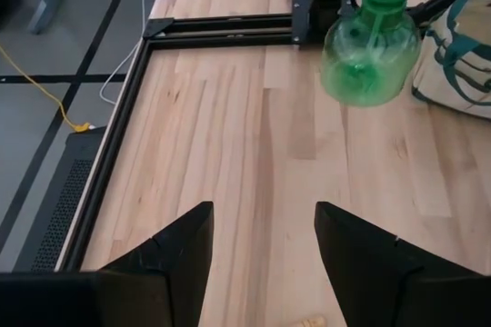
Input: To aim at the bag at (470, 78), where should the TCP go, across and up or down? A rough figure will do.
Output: 30 centimeters to the right and 3 centimeters up
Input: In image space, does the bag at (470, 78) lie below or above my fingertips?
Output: above
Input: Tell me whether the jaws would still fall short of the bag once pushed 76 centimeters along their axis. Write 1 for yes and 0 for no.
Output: 0
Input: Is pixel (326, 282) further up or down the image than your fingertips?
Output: down
